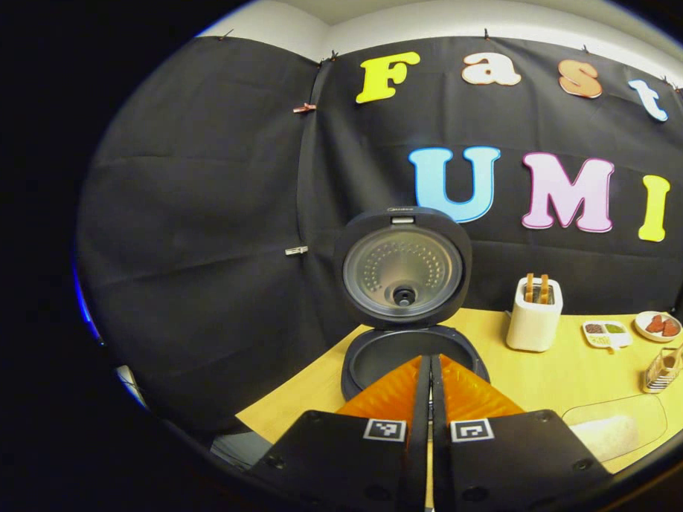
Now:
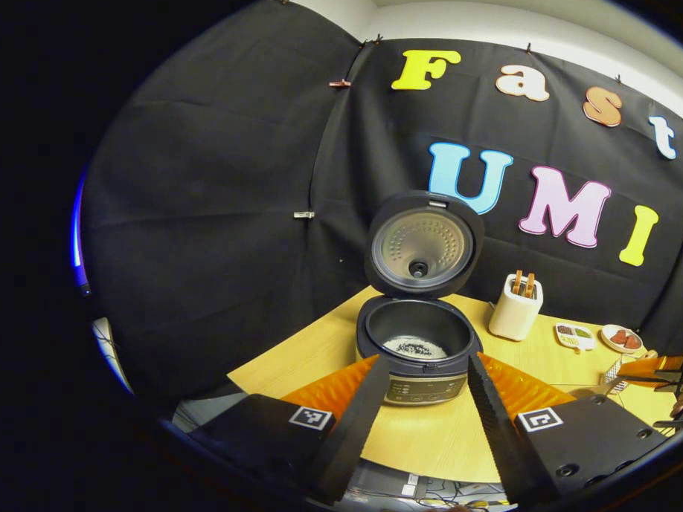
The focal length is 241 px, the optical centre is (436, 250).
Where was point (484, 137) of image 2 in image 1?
[464, 134]
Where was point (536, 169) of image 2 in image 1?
[528, 158]
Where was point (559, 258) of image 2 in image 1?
[574, 250]
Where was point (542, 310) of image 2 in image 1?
[566, 311]
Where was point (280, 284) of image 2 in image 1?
[288, 321]
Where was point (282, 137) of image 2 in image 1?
[256, 174]
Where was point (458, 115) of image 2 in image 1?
[431, 117]
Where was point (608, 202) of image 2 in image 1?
[614, 178]
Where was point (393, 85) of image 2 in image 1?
[358, 98]
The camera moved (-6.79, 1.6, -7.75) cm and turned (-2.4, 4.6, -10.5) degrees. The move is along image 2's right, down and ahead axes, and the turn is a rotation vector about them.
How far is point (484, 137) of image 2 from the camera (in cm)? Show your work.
Match in image 1: (464, 134)
Lens distortion: too large to triangulate
Depth by eye ≈ 85.0 cm
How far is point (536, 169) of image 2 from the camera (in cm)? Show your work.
Match in image 1: (528, 158)
Lens distortion: too large to triangulate
Depth by eye ≈ 83.7 cm
